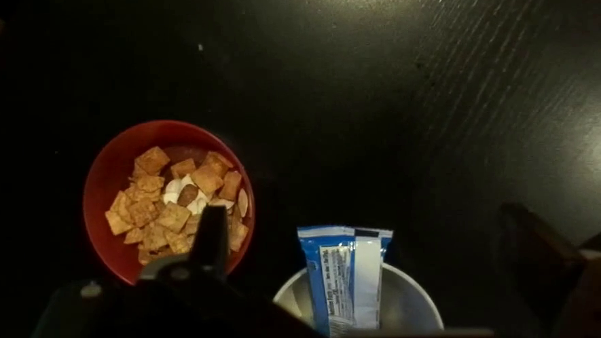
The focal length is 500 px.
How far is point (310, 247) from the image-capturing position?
273 millimetres

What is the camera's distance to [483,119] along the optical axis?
357 mm

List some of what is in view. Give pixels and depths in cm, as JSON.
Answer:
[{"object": "packet", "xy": [345, 277], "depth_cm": 28.9}]

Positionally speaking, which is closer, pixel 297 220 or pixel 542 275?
pixel 542 275

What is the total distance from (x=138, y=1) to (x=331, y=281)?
0.802 feet

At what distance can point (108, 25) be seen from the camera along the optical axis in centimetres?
36.5

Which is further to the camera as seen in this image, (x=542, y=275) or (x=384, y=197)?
(x=384, y=197)

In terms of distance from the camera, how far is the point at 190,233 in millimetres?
323

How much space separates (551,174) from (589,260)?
0.256 metres

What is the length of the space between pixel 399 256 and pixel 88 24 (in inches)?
11.39

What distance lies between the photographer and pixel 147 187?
0.349 m

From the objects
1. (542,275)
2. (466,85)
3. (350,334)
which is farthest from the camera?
(466,85)

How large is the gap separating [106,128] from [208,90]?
0.085 meters

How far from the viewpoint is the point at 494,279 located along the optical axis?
0.369 m

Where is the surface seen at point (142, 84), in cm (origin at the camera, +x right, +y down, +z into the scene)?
(-11.9, -6.4, 36.8)

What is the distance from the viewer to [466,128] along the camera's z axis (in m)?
0.358

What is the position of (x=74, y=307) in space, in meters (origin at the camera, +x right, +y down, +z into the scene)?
(-0.046, 0.028, 0.099)

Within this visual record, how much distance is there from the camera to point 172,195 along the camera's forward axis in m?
0.342
